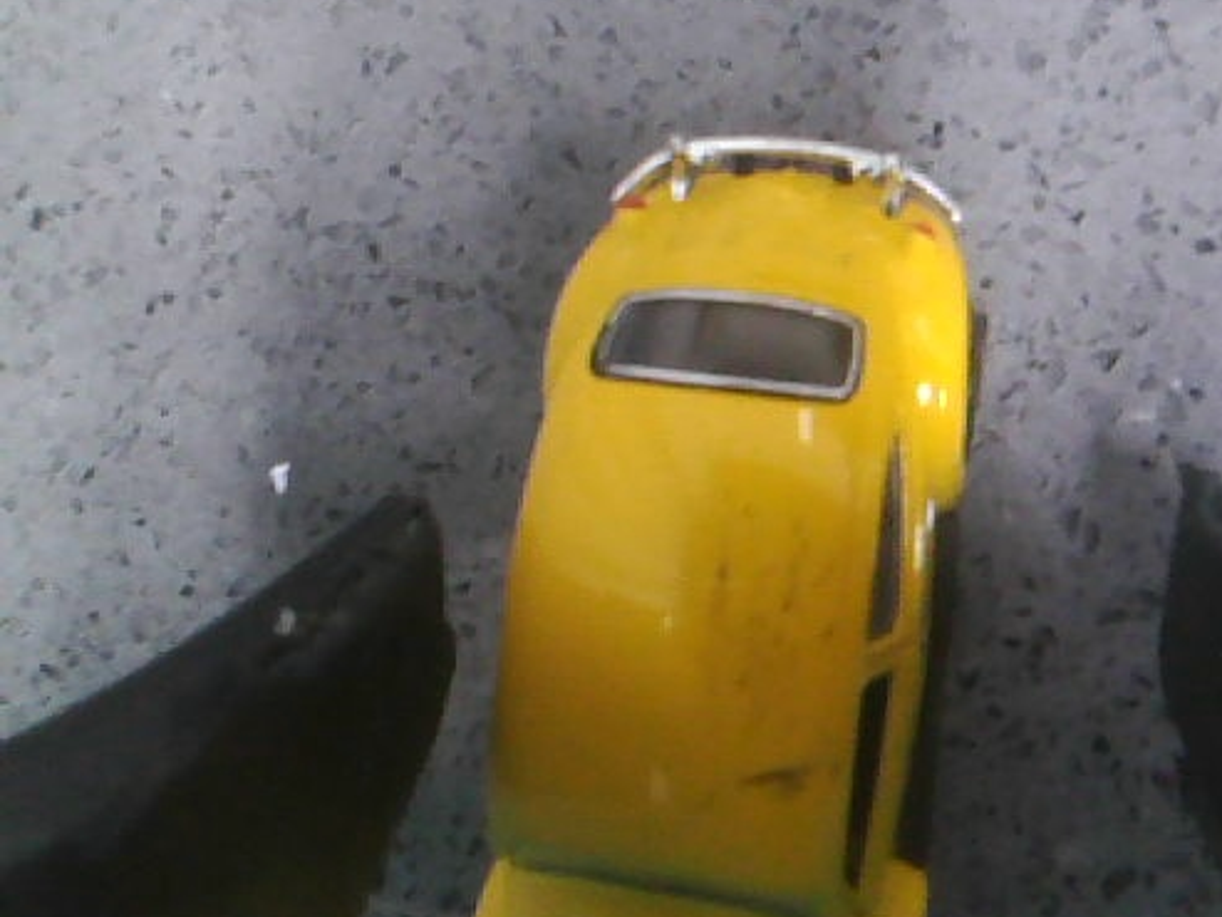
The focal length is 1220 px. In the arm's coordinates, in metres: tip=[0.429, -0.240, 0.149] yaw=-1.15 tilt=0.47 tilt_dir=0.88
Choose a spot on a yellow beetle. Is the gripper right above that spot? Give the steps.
Yellow beetle: at (747, 469)
Spot straight below the gripper: (790, 637)
Offset right in the picture ≈ -0.002 m
Offset up in the picture ≈ 0.016 m
Picture right, in the arm's axes = (cos(yaw), sin(yaw)) = (cos(-1.15), sin(-1.15)) = (0.408, -0.913)
Picture up, in the arm's axes = (-sin(yaw), cos(yaw)) = (0.913, 0.408)
Move = offset right × picture right + offset up × picture up = -0.002 × (0.408, -0.913) + 0.016 × (0.913, 0.408) = (0.014, 0.008) m
Target = tip + move = (0.429, -0.240) + (0.014, 0.008) = (0.443, -0.232) m
Distance to move = √(0.014² + 0.008²) = 0.016 m
Lined up (within 0.02 m)? 0.016 < 0.02, so yes
